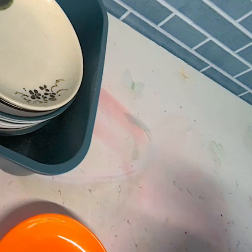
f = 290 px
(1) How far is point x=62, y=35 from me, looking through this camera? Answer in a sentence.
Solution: Point x=62, y=35 is at a depth of 33.2 centimetres.
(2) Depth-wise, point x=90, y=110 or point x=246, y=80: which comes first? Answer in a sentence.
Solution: Weighing point x=90, y=110 against point x=246, y=80 for camera distance, the nearer is point x=90, y=110.
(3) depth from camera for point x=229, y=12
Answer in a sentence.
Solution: The camera is separated from point x=229, y=12 by 56.6 centimetres.
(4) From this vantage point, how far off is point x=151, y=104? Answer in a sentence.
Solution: The image puts point x=151, y=104 at a depth of 49.2 centimetres.
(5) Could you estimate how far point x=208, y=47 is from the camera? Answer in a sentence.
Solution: Point x=208, y=47 is at a depth of 63.0 centimetres.
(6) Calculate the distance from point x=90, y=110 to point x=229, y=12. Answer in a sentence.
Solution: Point x=90, y=110 and point x=229, y=12 sit about 37.6 centimetres from each other.
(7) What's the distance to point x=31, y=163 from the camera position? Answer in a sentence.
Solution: From the look of it, point x=31, y=163 is 22.0 centimetres from the camera.
